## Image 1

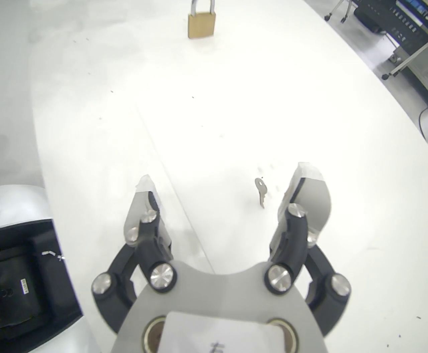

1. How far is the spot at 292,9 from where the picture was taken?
360 millimetres
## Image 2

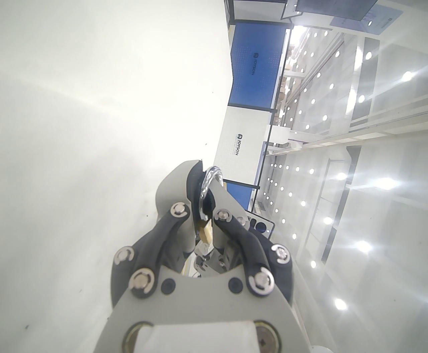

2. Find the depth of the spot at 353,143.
3842 millimetres
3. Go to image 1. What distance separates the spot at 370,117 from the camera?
268 millimetres
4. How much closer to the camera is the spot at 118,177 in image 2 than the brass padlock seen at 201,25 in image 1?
105 millimetres
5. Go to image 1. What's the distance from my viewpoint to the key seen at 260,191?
183 millimetres
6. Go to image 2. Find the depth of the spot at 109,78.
107 millimetres
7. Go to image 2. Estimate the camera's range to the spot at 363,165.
3526 millimetres
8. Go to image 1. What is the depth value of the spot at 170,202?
167 millimetres
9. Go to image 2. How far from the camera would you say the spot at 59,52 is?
74 millimetres
